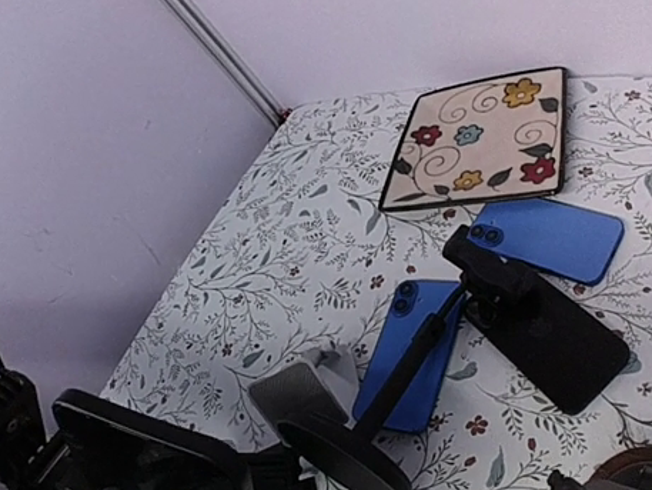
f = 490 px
Query: Less than 60 cm between the lens and the point at (x=343, y=67)? Write 1 for yes and 0 for no.
Result: 0
Query: Depth estimate for the point at (x=648, y=445), please.
Result: 26.0 cm
Query: How much extra distance from the camera does the point at (x=477, y=177) have compared with the point at (x=598, y=320)?
Result: 16.0 cm
Query: Could you figure out which of the point at (x=582, y=73) and the point at (x=247, y=36) is farther away?
Result: the point at (x=247, y=36)
Query: what depth is the point at (x=10, y=53) at
Result: 60.0 cm
